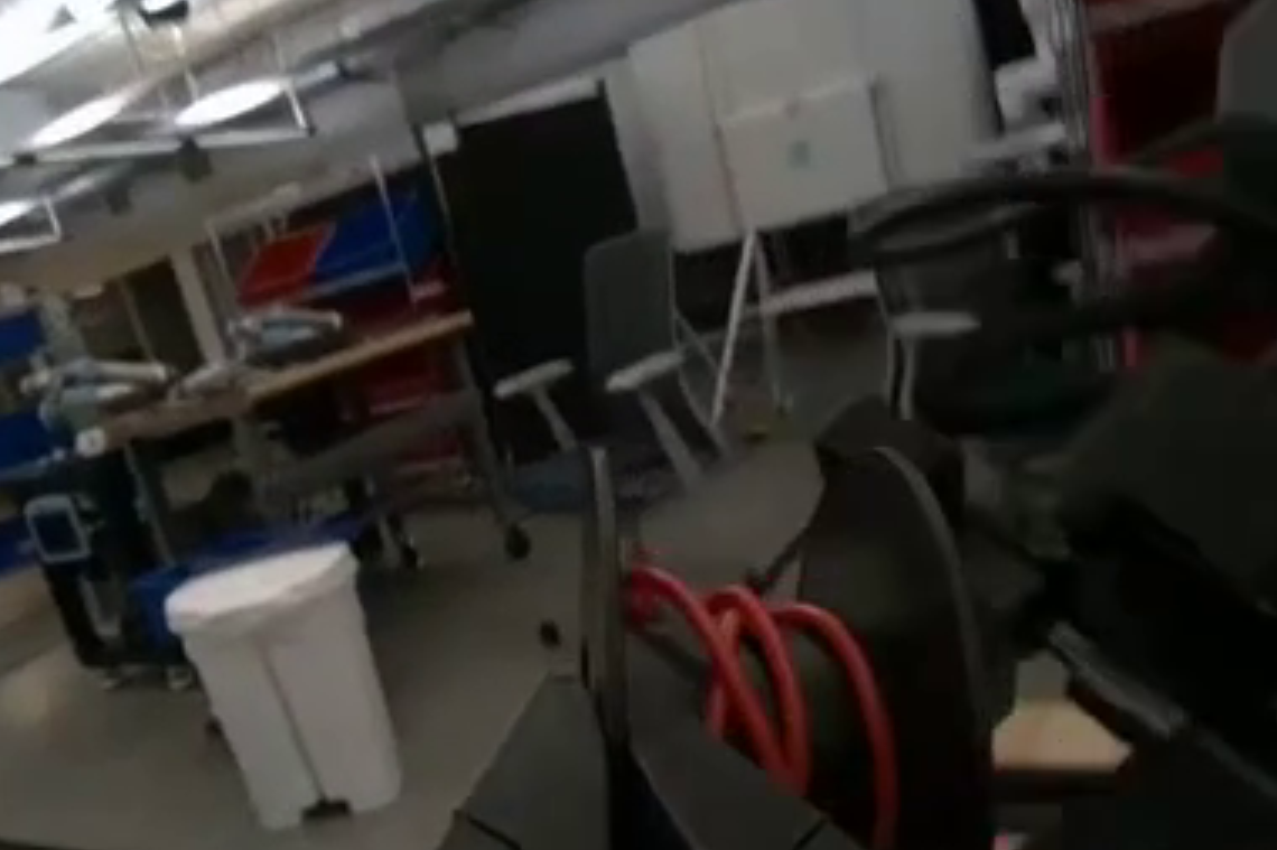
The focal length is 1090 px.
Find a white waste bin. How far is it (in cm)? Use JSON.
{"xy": [267, 623], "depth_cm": 243.4}
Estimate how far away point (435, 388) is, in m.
3.820
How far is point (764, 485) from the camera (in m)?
4.124
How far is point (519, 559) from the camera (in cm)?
430.6
